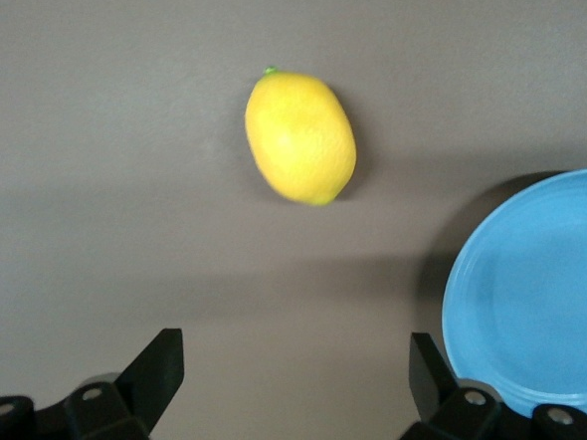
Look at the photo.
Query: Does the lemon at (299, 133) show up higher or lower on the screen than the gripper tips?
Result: higher
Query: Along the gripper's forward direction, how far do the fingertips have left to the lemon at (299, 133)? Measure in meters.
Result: ~0.062 m
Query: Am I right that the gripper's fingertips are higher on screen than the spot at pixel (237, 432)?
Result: yes
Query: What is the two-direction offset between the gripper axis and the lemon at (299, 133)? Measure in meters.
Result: left: 0.002 m, then up: 0.097 m
